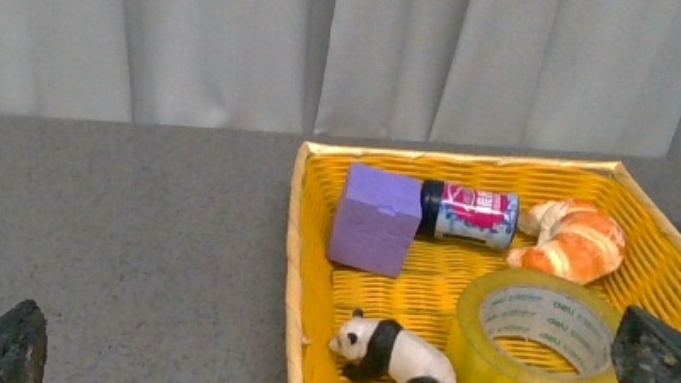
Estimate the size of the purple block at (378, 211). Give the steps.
True span ~ 7.9 cm
Endpoints: (363, 269), (389, 172)
Span in the image = sqrt((389 - 363)**2 + (269 - 172)**2) = 100 px
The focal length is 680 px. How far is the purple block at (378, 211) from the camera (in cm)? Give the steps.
Distance from the camera = focal length * true span / span in the image = 680 * 7.9 / 100 = 53.7 cm
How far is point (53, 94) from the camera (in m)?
0.73
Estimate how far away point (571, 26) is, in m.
0.68
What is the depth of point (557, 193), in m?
0.61
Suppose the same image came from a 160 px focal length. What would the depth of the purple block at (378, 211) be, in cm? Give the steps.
Distance from the camera = focal length * true span / span in the image = 160 * 7.9 / 100 = 12.6 cm
